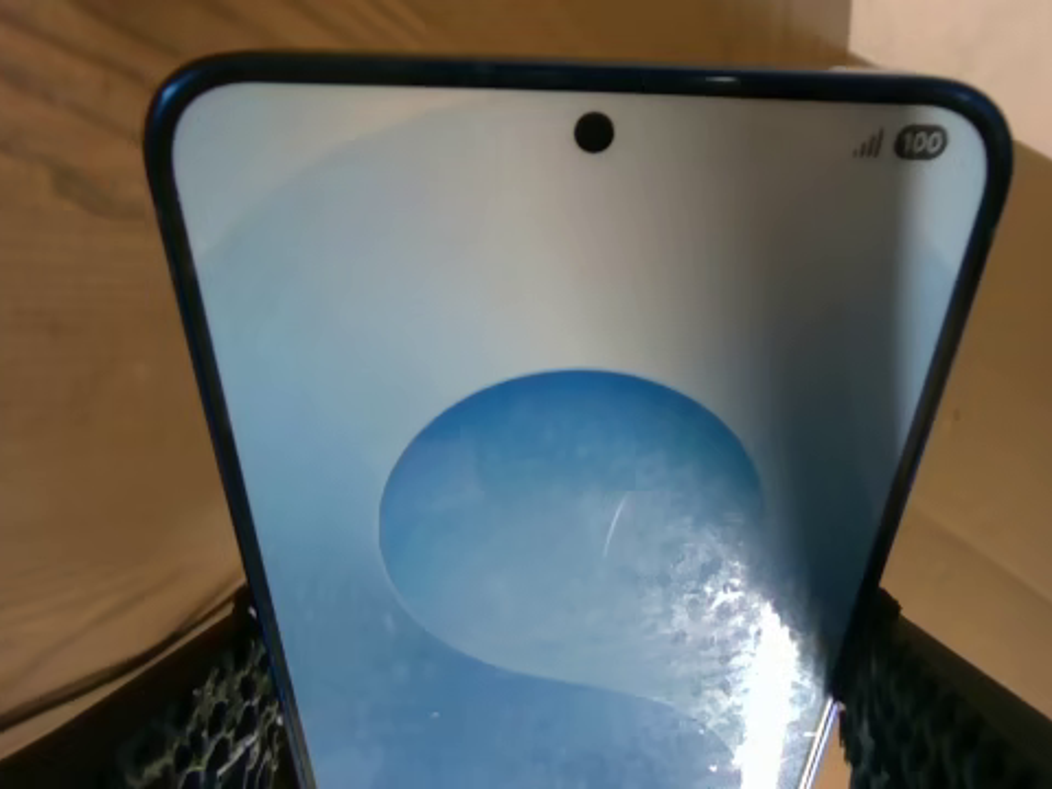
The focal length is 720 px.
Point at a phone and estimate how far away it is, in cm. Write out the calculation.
Location: (577, 288)
Endpoints: (208, 416), (922, 441)
Span in pixels = sqrt((922 - 208)^2 + (441 - 416)^2) = 714 px
True span ≈ 7.4 cm
Depth = focal length * true span / span in pixels = 720 * 7.4 / 714 = 7.5 cm
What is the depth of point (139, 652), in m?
0.352
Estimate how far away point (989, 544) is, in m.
0.845
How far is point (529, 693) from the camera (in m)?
0.090
